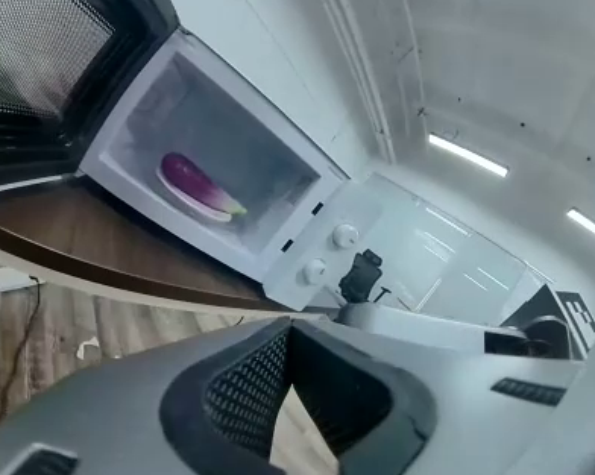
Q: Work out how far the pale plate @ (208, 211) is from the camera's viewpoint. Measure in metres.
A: 0.354 metres
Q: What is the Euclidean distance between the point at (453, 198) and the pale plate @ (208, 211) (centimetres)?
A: 412.5 centimetres
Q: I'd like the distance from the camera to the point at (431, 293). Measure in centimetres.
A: 325.7 centimetres
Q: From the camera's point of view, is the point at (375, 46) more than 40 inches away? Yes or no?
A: yes
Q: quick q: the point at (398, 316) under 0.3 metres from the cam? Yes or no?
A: yes
